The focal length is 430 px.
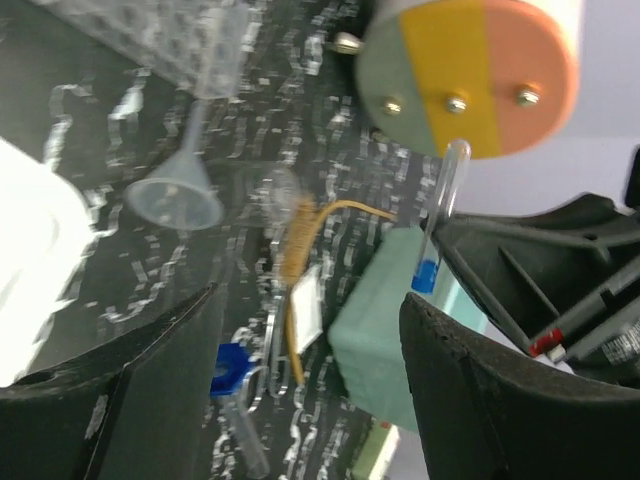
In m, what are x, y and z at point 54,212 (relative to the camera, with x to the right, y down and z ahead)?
(-0.156, -0.016, 0.249)

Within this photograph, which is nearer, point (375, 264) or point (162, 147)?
point (162, 147)

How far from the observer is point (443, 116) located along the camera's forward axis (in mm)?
524

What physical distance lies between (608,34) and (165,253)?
68.8 cm

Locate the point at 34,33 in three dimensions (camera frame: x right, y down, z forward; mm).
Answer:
(-162, -117, 241)

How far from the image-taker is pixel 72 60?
0.853ft

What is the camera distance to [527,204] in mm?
883

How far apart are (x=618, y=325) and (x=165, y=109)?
1.056 feet

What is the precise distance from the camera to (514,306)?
23.3 cm

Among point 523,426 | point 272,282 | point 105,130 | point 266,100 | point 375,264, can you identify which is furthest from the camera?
point 375,264

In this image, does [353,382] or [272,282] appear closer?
[272,282]

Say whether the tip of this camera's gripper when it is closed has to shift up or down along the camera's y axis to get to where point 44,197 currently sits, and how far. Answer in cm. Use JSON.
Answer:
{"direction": "up", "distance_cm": 4.3}

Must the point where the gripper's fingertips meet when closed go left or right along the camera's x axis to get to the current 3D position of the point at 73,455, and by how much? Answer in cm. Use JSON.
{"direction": "left", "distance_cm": 3.0}

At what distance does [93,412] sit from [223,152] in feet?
1.093

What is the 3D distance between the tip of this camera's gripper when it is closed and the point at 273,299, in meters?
0.317

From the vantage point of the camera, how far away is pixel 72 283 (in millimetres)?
273

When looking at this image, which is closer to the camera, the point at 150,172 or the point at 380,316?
the point at 150,172

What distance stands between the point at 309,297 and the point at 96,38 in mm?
335

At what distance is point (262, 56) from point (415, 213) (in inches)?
19.24

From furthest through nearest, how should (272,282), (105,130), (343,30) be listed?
(343,30)
(272,282)
(105,130)

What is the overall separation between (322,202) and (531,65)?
263 mm

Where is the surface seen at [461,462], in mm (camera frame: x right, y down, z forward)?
(29, 45, 86)

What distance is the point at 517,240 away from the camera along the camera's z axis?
0.227m

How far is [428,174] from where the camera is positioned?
86.7 centimetres

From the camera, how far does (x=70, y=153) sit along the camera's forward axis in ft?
0.866

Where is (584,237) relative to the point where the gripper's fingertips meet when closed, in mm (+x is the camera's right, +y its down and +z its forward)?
(144, -20, 80)

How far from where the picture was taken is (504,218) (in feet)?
0.830
